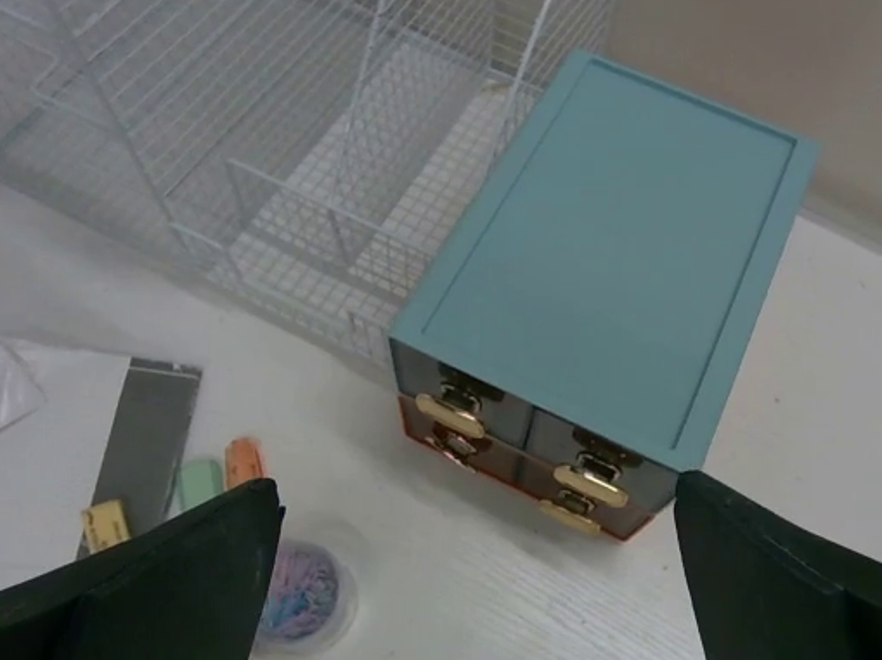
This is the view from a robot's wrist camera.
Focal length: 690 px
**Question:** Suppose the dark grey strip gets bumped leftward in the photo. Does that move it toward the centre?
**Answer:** no

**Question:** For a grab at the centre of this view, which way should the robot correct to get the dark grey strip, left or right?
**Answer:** left

